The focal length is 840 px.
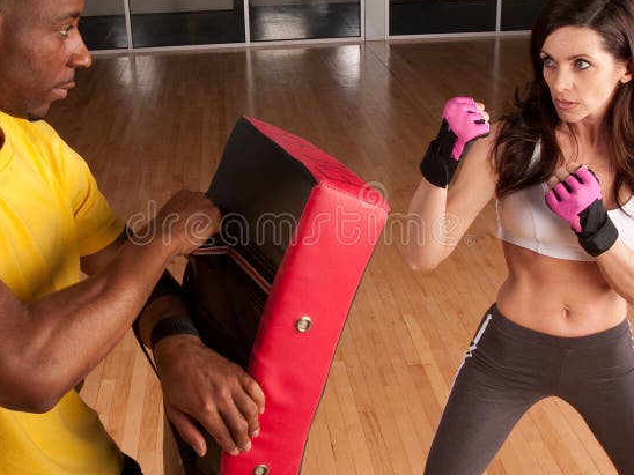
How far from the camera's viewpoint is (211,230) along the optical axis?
1057mm

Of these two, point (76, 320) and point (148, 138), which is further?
point (148, 138)

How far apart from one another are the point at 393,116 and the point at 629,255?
4634 millimetres

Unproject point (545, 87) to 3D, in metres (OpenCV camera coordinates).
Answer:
(0.50, -0.33, 1.84)

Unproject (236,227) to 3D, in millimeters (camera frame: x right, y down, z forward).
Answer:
(-103, -13, 1077)

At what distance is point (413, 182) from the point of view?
15.7 feet

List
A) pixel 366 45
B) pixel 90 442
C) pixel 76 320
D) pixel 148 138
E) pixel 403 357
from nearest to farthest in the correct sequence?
1. pixel 76 320
2. pixel 90 442
3. pixel 403 357
4. pixel 148 138
5. pixel 366 45

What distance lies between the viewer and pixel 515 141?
1803 millimetres

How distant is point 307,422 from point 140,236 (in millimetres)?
308

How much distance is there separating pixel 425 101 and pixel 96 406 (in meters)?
4.50

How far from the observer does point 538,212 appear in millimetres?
1784

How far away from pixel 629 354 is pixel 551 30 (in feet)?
2.32

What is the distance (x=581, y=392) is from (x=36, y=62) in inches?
51.3

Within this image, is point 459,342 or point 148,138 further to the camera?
point 148,138

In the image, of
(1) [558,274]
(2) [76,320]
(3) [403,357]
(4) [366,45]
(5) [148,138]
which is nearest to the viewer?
(2) [76,320]

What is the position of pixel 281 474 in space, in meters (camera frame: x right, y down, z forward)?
(-0.04, 0.29, 1.03)

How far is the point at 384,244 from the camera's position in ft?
13.3

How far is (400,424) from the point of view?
2.73 meters

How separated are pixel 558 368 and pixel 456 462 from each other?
0.96ft

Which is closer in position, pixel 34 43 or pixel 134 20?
pixel 34 43

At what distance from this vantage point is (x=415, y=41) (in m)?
9.35

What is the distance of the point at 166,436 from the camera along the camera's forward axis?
4.39 ft

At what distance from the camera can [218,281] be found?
1151 millimetres
